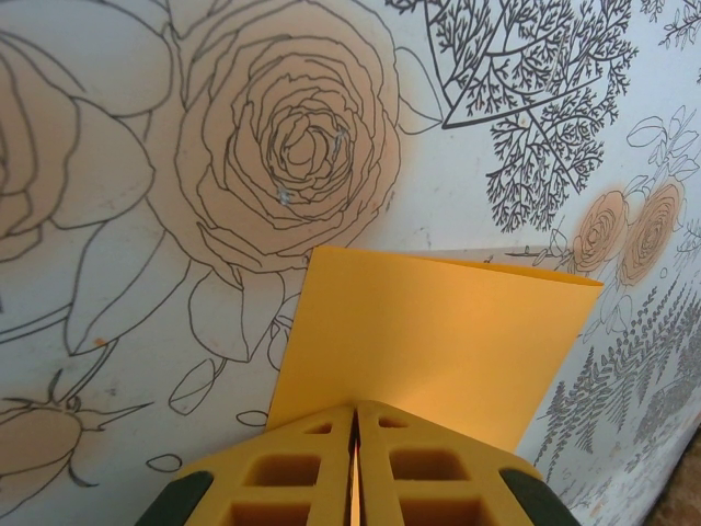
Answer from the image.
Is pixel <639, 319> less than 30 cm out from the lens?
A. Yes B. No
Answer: A
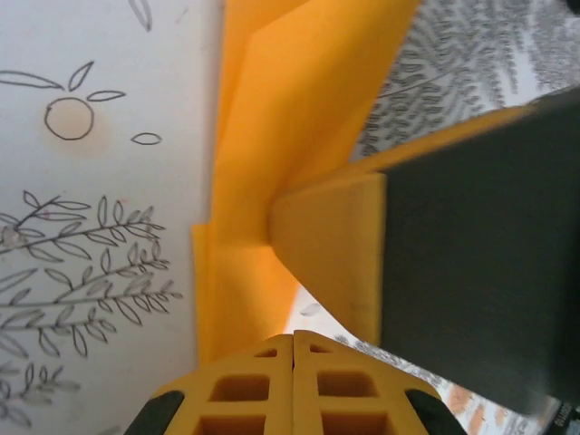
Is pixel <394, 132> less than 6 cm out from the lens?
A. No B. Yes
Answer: A
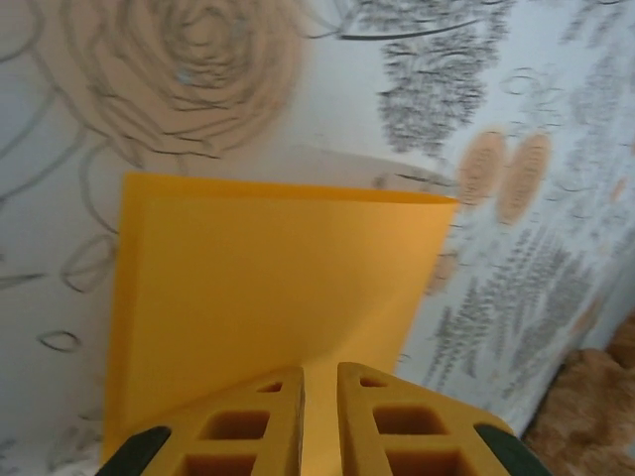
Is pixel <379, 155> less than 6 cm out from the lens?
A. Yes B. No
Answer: B
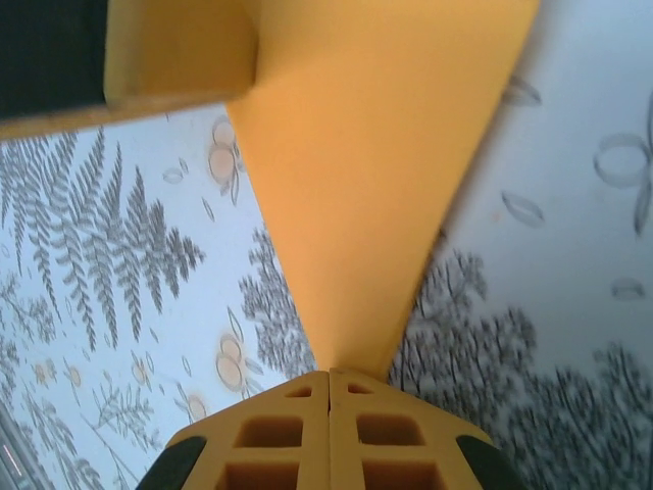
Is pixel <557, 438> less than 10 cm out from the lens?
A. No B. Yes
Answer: B
